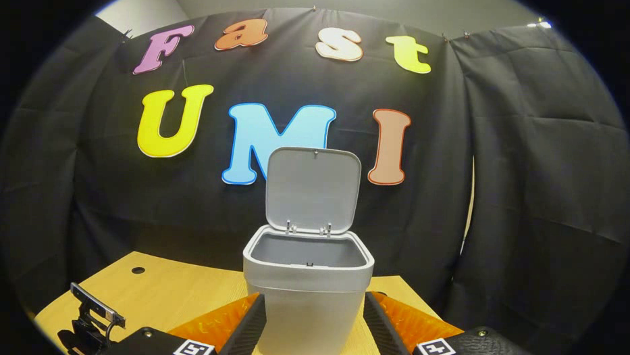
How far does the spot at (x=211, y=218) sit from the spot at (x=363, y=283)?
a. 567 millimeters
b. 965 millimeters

a

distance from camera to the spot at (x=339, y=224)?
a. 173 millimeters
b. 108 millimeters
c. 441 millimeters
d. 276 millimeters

c

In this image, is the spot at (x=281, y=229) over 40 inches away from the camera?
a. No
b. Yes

a

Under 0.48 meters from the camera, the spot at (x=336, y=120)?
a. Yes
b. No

b

